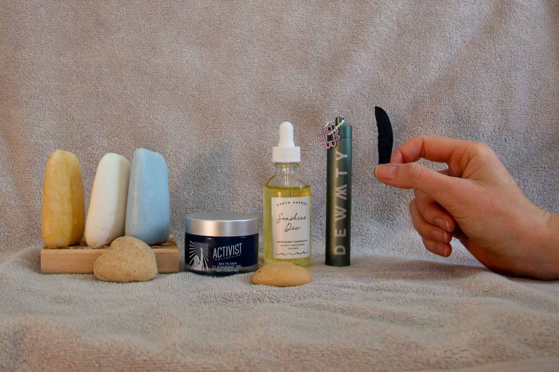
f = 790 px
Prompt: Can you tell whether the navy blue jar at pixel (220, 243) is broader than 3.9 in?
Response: No

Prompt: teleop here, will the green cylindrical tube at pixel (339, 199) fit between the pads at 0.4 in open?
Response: No

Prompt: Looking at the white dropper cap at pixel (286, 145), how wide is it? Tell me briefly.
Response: Looks like 0.9 in.

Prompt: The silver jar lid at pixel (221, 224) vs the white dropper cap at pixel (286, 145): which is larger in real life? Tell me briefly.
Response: That's the silver jar lid.

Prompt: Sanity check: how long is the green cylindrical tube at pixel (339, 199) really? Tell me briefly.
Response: Around 5.0 in long.

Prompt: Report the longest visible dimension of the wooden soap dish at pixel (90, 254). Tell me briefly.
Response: Estimated 4.4 in.

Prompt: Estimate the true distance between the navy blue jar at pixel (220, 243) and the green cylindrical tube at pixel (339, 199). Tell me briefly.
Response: 4.5 in

